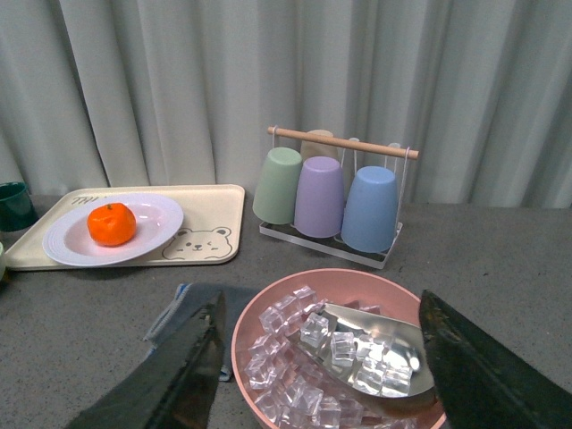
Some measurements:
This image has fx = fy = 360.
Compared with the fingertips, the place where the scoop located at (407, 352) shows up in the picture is lower.
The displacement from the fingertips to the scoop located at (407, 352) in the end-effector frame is 9.9 centimetres right, 18.9 centimetres down and 13.6 centimetres forward.
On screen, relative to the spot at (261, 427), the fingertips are higher.
